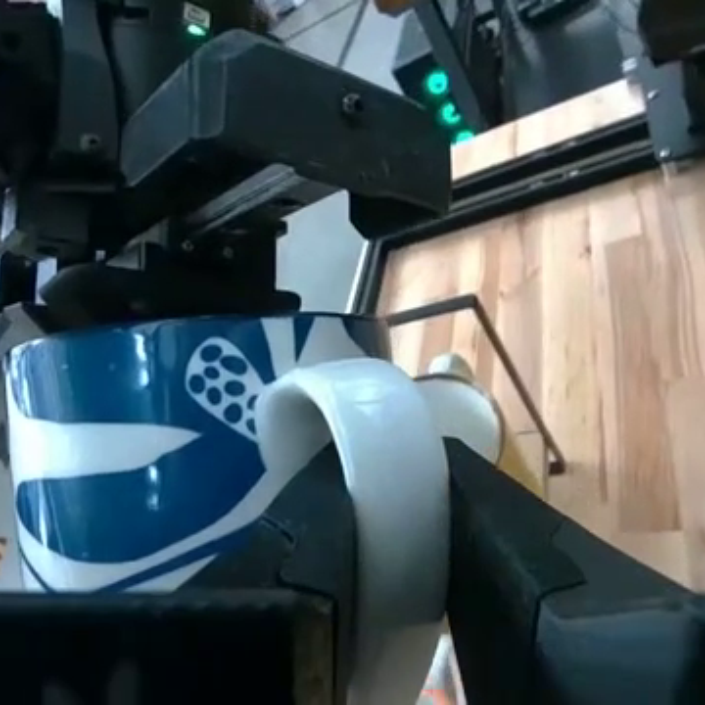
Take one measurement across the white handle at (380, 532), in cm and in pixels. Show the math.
Physical span: about 4.5 cm
Edge pixels: (321, 364), (428, 665)
Span in the image = sqrt((428 - 321)^2 + (665 - 364)^2) = 319 px
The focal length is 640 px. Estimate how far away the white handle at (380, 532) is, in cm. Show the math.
Distance = focal length * physical span / span in the image = 640 * 4.5 / 319 = 9.0 cm
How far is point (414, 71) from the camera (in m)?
2.214
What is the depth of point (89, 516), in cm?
10.6
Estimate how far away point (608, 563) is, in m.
0.064
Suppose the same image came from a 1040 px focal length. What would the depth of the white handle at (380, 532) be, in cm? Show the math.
Distance = focal length * physical span / span in the image = 1040 * 4.5 / 319 = 14.7 cm
